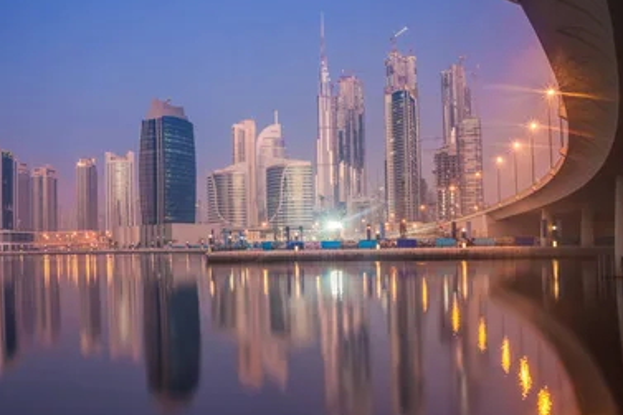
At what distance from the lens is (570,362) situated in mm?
19029

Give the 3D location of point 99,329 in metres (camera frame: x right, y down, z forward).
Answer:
(-8.85, 5.10, 29.98)

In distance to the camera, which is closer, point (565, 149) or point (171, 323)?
point (171, 323)

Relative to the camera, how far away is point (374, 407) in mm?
15091

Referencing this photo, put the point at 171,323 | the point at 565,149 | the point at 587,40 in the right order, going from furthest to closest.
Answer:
the point at 565,149, the point at 171,323, the point at 587,40

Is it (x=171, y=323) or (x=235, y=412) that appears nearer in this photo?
(x=235, y=412)

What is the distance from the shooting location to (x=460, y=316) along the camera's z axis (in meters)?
30.2

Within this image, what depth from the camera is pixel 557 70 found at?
23.3 metres

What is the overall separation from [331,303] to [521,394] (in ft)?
73.7

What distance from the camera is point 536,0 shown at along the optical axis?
1584cm

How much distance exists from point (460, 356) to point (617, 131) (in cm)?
1451

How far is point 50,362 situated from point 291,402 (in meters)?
10.0

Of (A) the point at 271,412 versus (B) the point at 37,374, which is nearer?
(A) the point at 271,412

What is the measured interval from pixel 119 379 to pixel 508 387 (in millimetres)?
9918

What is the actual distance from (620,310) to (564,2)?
19.0m

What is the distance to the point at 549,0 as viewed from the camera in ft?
51.8

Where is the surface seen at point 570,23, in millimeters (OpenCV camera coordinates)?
(6291, -4455, 17304)

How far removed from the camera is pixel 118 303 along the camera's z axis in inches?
1707

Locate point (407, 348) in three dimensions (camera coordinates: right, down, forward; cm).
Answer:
(294, 431, 2230)

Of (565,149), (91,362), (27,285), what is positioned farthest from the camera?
(27,285)

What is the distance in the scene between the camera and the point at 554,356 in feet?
65.9

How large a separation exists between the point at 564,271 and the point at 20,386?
50.9m

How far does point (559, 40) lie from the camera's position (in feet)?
62.7
